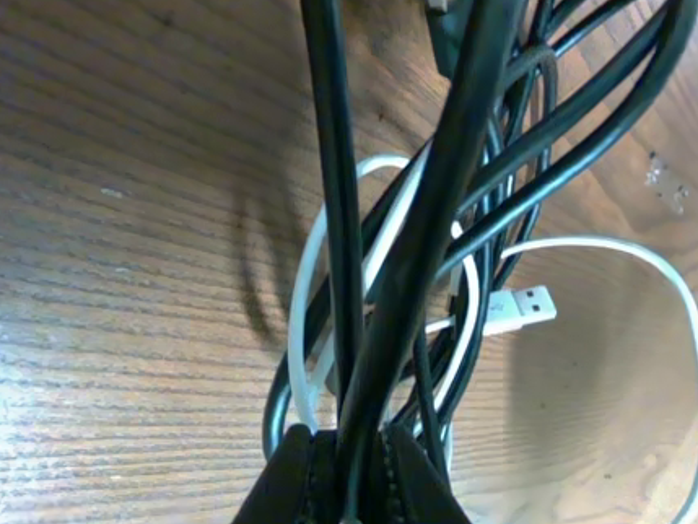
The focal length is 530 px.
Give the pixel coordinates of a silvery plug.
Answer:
[529, 308]

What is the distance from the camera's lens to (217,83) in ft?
0.377

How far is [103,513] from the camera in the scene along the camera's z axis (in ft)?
0.455

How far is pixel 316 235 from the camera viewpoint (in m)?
0.142

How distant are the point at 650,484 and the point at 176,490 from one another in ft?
2.358

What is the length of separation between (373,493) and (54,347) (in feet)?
0.255

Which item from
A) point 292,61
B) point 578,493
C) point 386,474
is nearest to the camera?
point 386,474

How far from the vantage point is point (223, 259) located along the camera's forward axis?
0.133 metres

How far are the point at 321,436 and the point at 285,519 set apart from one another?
23mm

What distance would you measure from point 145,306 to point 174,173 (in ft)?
0.106

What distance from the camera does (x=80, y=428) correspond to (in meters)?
0.125

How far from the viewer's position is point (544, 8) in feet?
0.537

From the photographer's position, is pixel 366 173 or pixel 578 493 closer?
pixel 366 173

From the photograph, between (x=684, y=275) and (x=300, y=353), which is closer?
(x=300, y=353)

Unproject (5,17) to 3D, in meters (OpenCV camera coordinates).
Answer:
(-0.057, -0.041, 0.088)

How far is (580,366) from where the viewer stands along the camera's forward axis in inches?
13.06

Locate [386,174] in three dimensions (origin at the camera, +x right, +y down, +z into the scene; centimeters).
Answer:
(1.1, -2.6, 15.7)

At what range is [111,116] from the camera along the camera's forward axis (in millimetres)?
104
